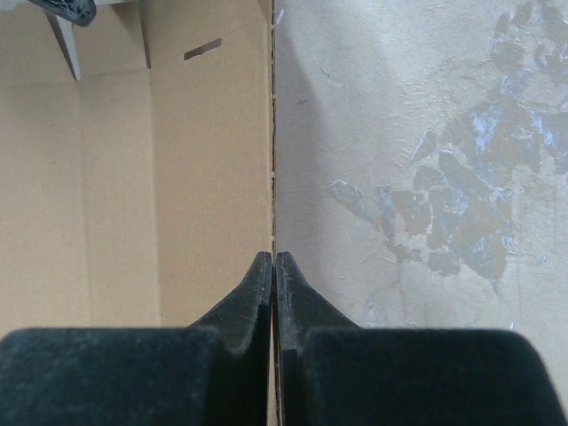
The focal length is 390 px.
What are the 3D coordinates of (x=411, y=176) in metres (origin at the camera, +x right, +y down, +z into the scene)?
(0.076, -0.022, 0.232)

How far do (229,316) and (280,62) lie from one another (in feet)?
0.617

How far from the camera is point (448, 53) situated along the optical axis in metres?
0.228

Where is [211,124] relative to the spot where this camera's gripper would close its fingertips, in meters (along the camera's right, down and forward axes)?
(-0.039, -0.069, 0.077)

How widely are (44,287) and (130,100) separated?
134 millimetres

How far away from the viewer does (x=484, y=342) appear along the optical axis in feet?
0.109

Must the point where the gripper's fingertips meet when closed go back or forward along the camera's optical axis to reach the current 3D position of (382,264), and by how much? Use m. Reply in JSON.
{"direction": "forward", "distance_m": 0.085}

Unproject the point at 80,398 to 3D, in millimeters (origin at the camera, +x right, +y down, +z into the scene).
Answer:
(-16, 15, 30)

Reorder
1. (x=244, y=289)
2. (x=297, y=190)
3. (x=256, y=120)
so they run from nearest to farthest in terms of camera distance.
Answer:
(x=244, y=289), (x=256, y=120), (x=297, y=190)

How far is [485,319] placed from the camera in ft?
0.762

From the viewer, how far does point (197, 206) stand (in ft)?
0.764

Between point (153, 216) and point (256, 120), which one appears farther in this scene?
point (153, 216)

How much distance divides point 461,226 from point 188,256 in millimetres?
166

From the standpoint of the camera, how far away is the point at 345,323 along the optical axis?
0.082 meters

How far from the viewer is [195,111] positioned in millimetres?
230

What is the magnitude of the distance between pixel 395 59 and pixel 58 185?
0.224m

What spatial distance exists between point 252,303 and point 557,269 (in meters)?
0.219

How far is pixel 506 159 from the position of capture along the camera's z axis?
22.9cm

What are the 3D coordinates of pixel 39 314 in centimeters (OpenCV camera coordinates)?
(-16.1, 6.7, 24.8)

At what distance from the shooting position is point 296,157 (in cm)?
23.5

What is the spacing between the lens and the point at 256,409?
6.1 centimetres

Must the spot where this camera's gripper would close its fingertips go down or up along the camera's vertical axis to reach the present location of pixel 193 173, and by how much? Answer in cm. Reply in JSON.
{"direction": "up", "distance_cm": 4.1}

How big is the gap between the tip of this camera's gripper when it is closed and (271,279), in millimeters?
36

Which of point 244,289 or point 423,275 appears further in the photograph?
point 423,275

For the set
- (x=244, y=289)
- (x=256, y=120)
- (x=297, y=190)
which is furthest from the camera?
(x=297, y=190)
